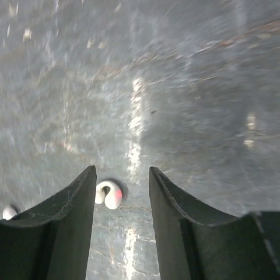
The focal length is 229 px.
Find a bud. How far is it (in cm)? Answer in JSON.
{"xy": [108, 194], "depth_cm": 20.0}
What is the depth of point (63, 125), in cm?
21.1
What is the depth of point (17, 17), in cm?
19.9
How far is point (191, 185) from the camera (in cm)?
17.5
